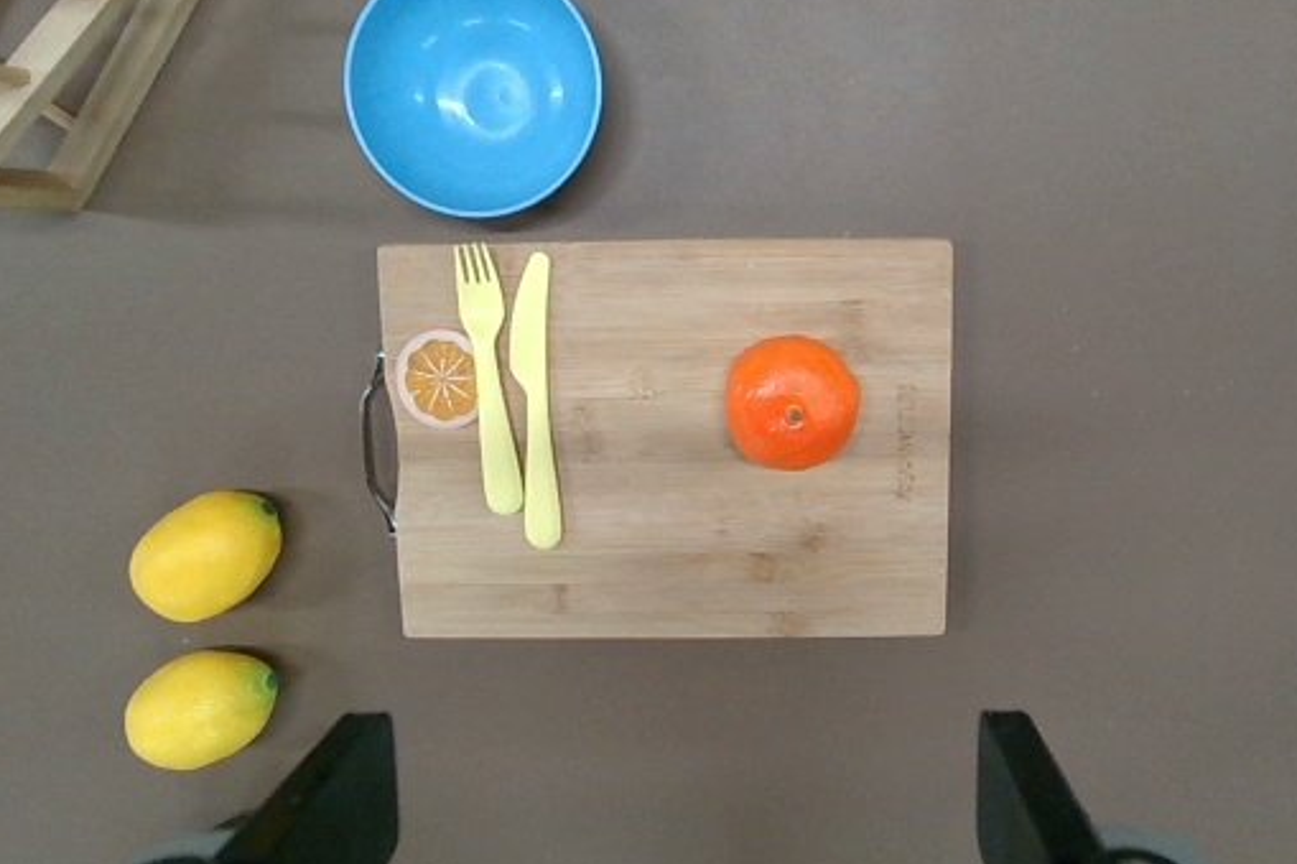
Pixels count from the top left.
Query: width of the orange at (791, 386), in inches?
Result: around 2.7 inches
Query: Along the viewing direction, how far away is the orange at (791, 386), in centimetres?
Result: around 51.4 centimetres
